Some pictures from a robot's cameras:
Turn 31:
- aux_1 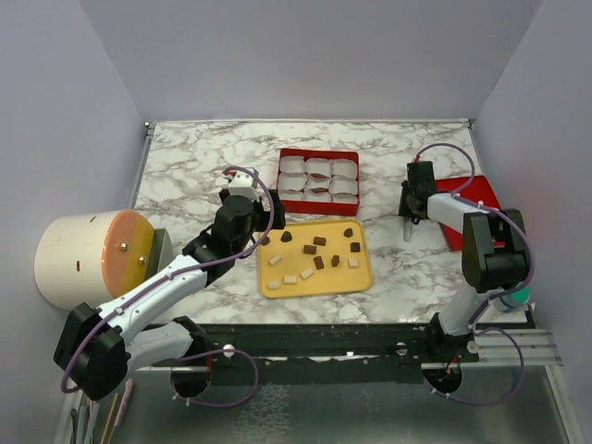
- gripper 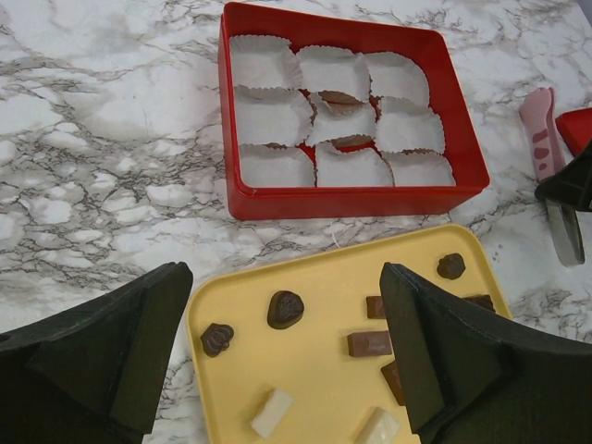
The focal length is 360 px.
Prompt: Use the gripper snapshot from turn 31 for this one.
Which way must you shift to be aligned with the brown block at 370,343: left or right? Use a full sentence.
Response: Relative to my fingers, the brown block at 370,343 is on my right.

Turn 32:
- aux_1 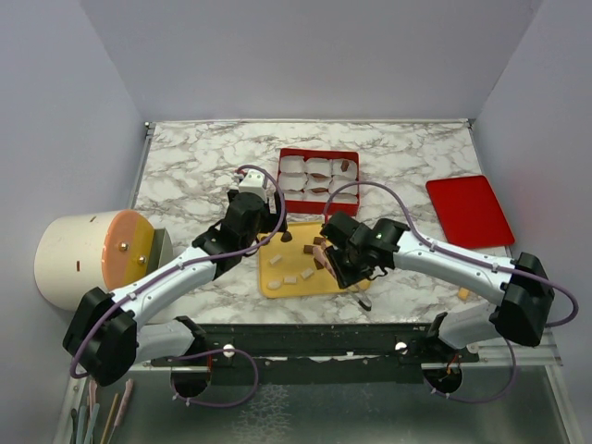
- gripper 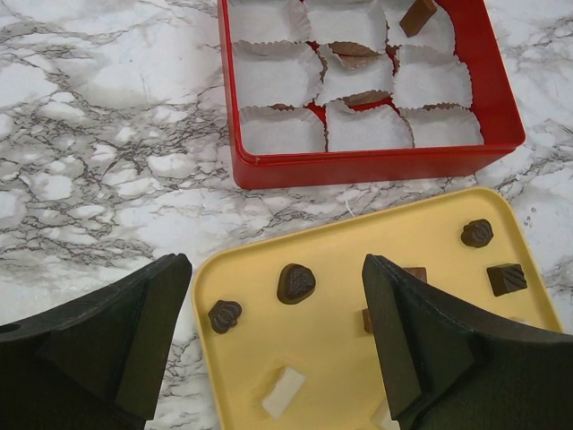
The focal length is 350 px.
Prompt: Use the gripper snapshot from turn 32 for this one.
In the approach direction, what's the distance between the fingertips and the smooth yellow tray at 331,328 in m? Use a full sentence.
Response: The remaining forward travel before the fingers are even with the smooth yellow tray at 331,328 is 0.035 m.

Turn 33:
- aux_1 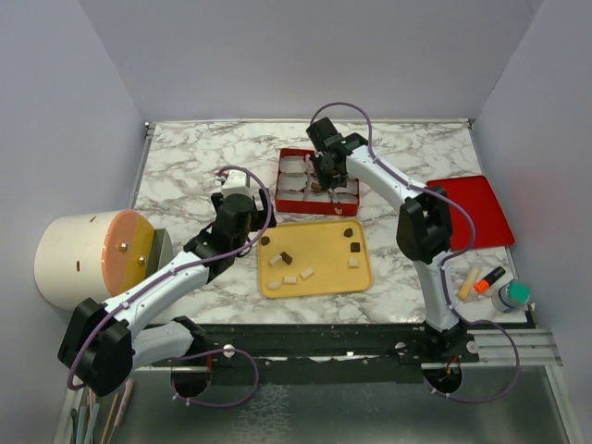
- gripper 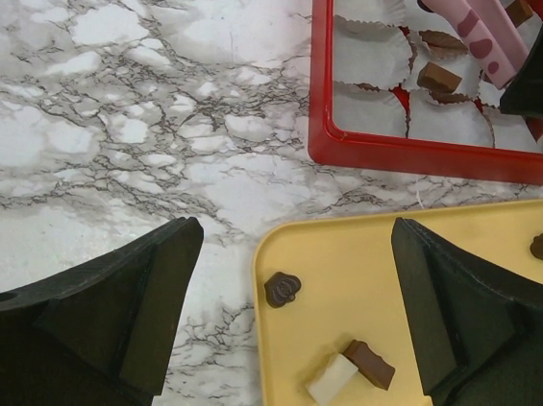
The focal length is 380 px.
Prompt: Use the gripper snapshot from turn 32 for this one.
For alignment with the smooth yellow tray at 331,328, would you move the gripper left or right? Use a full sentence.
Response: Measured against the claw, the smooth yellow tray at 331,328 lies right.

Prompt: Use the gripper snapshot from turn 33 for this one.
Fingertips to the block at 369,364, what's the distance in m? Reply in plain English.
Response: Straight-line range from the fingertips to the block at 369,364: 0.166 m.

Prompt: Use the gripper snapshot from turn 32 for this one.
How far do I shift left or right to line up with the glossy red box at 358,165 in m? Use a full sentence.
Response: The left/right displacement of the glossy red box at 358,165 relative to the tool tip is 0.063 m right.

